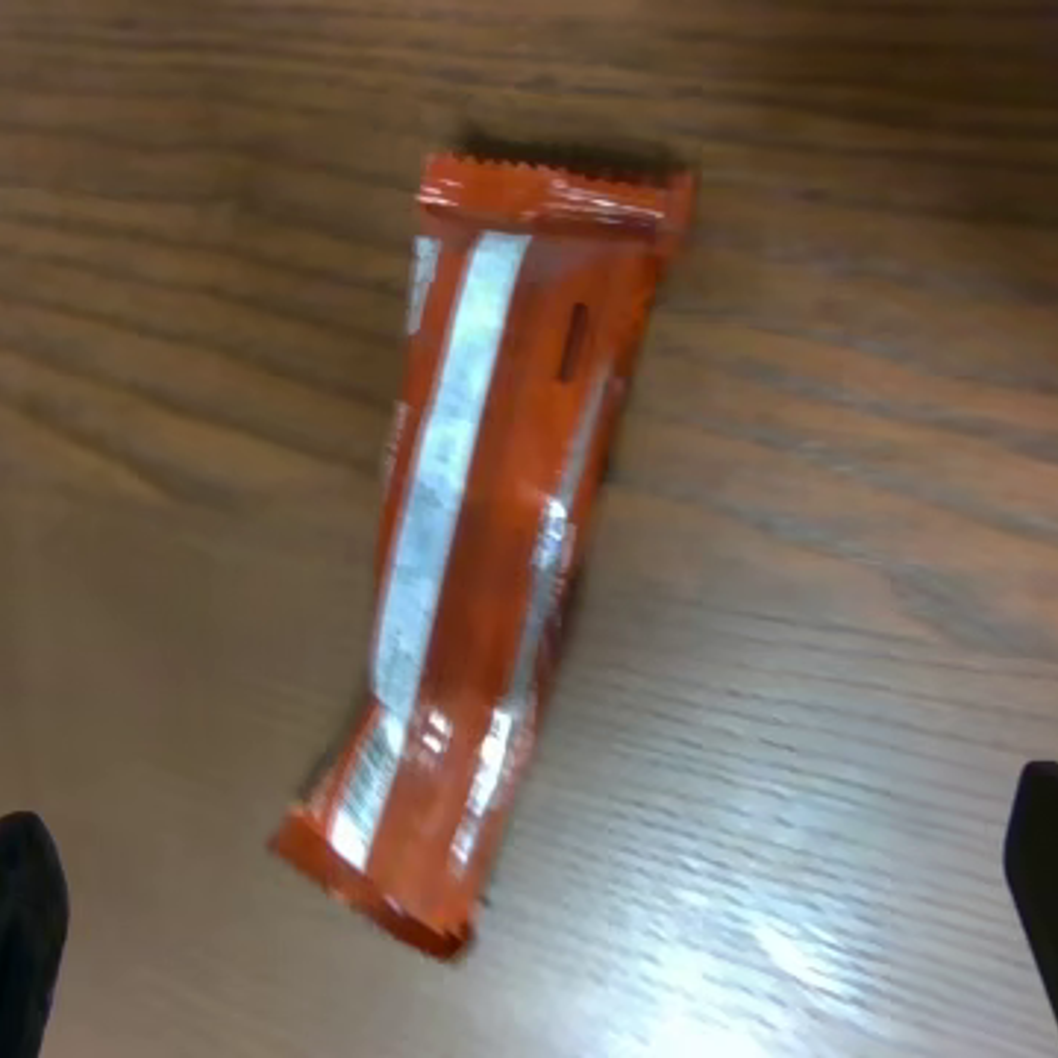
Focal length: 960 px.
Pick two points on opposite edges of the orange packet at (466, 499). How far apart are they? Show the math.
Physical size ~ 16.1 cm
Endpoints: (349, 900), (563, 170)
Size in pixels = sqrt((563 - 349)**2 + (900 - 170)**2) = 761 px
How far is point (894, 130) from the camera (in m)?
0.168
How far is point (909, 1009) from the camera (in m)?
0.188
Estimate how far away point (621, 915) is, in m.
0.207
